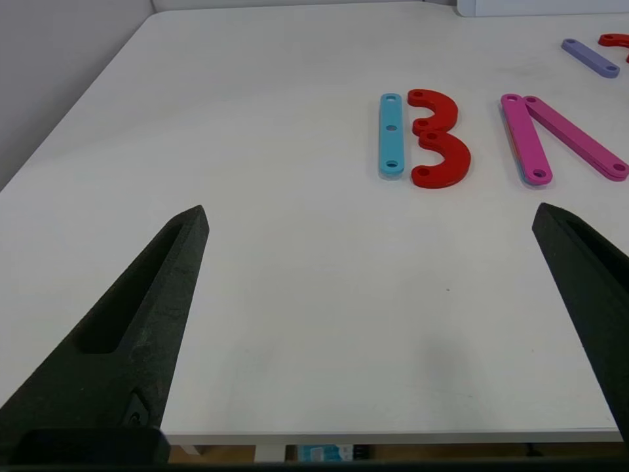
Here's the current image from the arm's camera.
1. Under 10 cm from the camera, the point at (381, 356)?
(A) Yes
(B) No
B
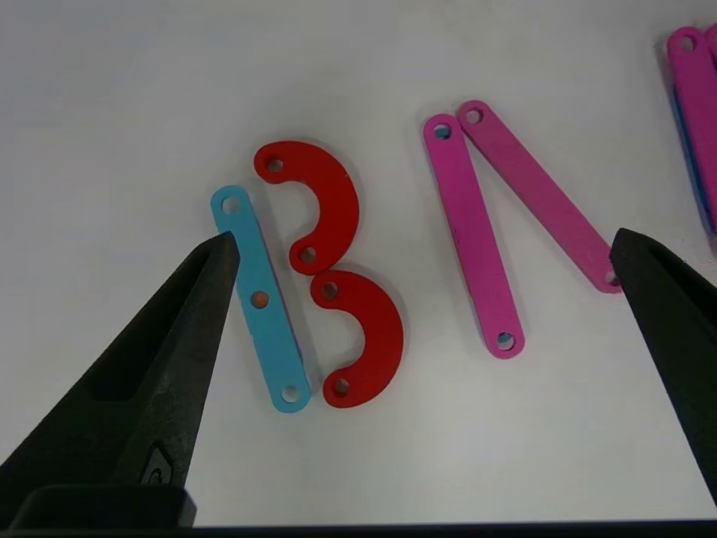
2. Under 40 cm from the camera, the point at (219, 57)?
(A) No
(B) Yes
B
